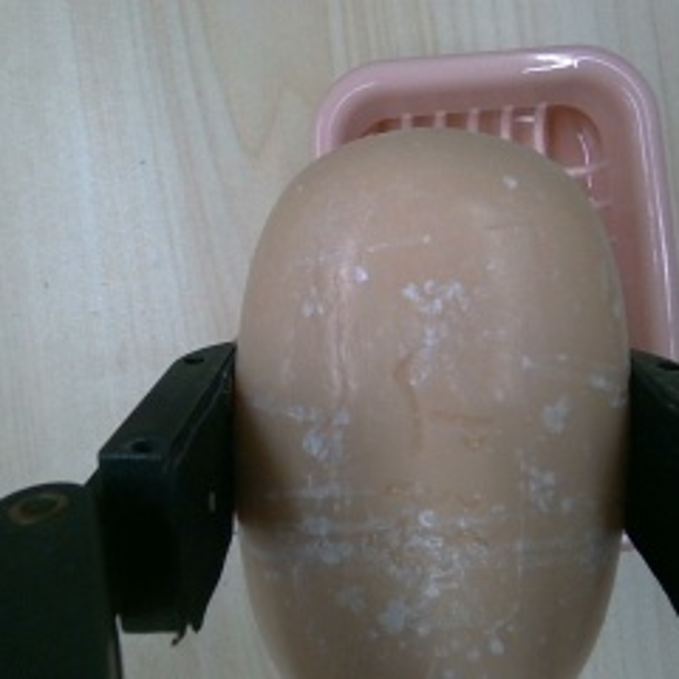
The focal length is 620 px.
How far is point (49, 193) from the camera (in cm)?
17.9
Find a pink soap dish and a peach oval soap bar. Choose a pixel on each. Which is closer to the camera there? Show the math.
Pink soap dish: pixel (558, 100), depth ≈ 15.1 cm
Peach oval soap bar: pixel (434, 349), depth ≈ 6.7 cm
Compare the depths: 6.7 < 15.1
Closer to the camera: peach oval soap bar
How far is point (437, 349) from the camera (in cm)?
6.7
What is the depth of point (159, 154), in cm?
18.0
